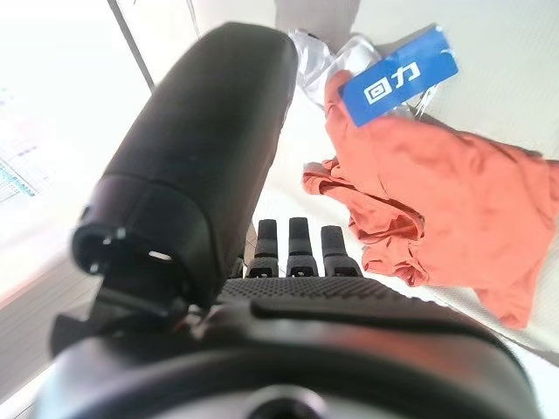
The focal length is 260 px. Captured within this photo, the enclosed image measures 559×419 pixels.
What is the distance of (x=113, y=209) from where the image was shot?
0.05 metres

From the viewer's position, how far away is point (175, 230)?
0.160 feet

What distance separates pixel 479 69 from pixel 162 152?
0.34 m

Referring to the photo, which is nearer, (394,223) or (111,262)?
(111,262)

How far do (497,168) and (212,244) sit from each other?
34.4cm

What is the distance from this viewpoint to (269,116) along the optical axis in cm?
7.1

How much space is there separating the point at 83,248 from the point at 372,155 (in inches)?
13.74

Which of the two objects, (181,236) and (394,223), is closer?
(181,236)

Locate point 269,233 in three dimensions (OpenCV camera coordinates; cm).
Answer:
(0.7, 1.5, 15.6)

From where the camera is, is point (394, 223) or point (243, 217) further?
point (394, 223)

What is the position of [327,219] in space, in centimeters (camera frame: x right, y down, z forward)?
(15.9, 2.6, 61.1)

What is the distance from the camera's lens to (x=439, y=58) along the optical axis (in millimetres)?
268

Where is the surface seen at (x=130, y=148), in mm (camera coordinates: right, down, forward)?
(-26, -12, 55)

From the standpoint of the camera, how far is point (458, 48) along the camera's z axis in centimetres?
26.7

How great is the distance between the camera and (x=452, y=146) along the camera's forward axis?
0.978ft

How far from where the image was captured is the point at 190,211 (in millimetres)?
51

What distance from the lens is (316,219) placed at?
2.120 ft

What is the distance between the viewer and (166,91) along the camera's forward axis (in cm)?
6.3
